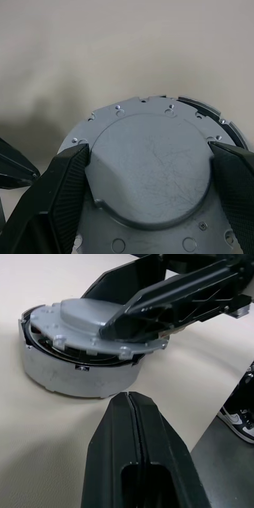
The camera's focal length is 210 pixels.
Would you say point x=117, y=287 is behind the motor housing at x=75, y=372, depth-wise, from the camera's view?
Yep
Estimate the camera's range to the flat silver lid at x=84, y=317. Round it.
Approx. 11 cm
Are the camera and point x=177, y=285 separated by more than 20 cm?
Nope
How far from point x=209, y=376 is the motor housing at x=75, y=372? Round it.
Approx. 13 cm
What's the as-the-crow-flies distance from the flat silver lid at x=84, y=317 to point x=56, y=421? Round it.
Approx. 6 cm
